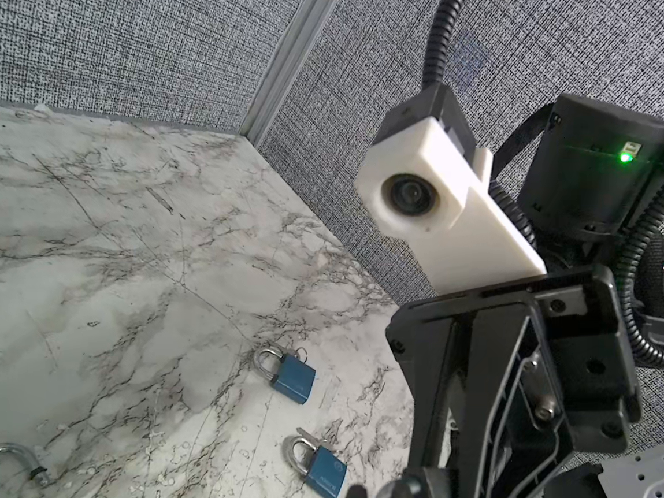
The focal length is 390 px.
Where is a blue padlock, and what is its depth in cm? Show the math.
Pixel: (295, 376)
Edges: (254, 353), (311, 388)
Apparent size = sqrt((311 - 254)^2 + (388 - 353)^2) = 67 px
Real size: about 7.2 cm
Depth = focal length * real size / apparent size = 390 * 7.2 / 67 = 41.9 cm
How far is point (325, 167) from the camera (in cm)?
78.2
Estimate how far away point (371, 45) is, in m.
0.694
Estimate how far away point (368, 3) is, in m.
0.680
